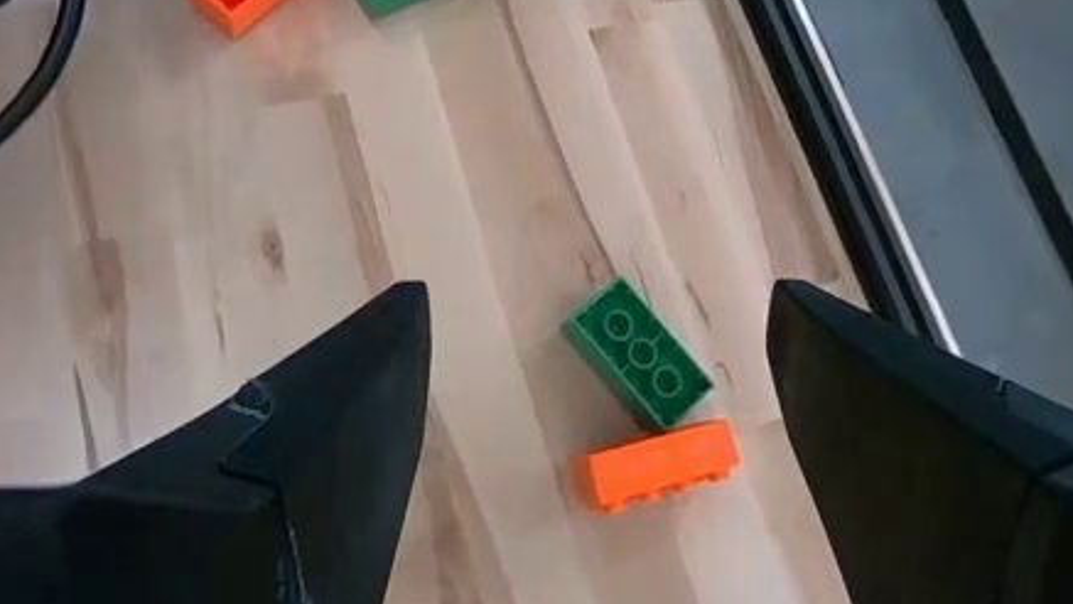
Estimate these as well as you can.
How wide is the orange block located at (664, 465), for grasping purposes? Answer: 0.9 inches
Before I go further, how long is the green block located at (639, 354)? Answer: 2.6 inches
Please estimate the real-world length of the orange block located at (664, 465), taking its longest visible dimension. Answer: 2.7 inches
